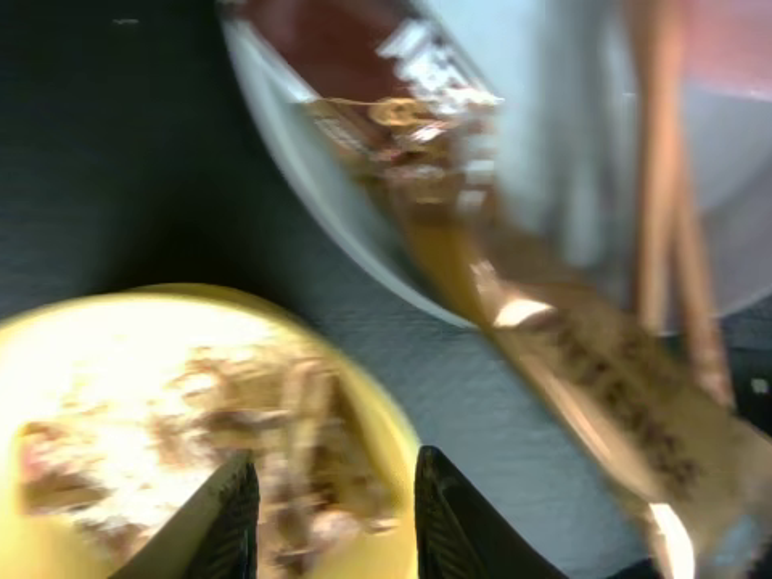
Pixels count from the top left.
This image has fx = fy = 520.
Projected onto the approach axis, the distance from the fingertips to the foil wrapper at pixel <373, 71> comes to 0.048 metres.
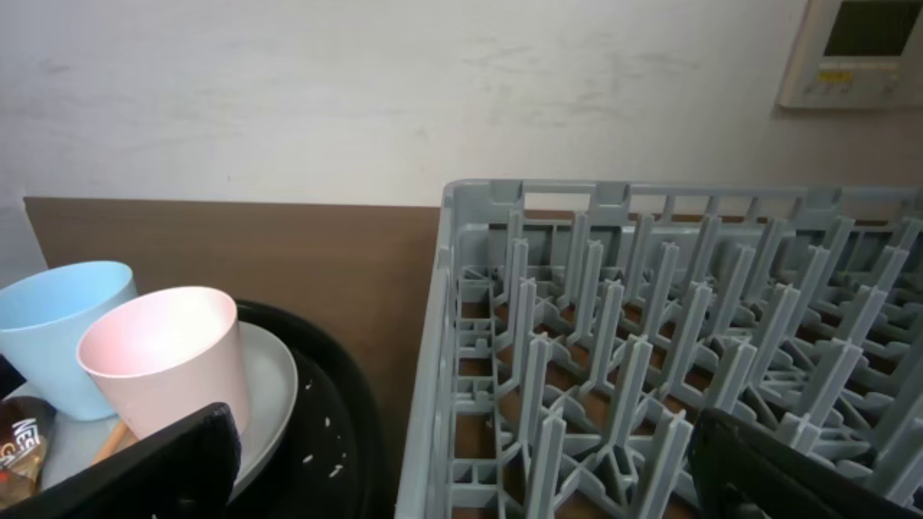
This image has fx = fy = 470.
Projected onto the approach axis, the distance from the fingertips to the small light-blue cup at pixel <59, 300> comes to 0.192 metres.
